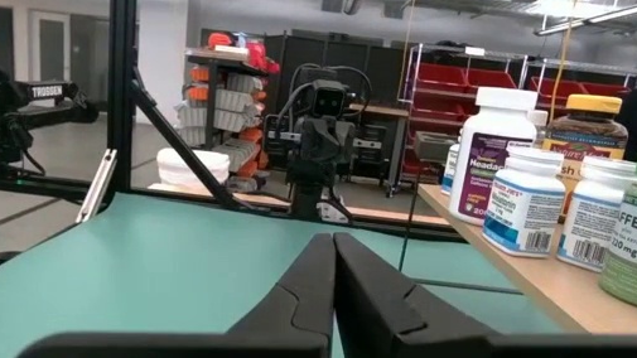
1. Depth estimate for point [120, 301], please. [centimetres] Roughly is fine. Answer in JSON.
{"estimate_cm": 44}
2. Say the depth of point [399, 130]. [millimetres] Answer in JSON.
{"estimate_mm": 4468}
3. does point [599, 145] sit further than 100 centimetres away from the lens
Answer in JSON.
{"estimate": false}
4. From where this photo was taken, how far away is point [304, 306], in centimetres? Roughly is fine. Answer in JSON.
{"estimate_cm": 7}
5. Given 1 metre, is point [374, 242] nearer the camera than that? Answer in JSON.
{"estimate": true}
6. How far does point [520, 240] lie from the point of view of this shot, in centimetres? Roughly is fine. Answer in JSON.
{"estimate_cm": 34}
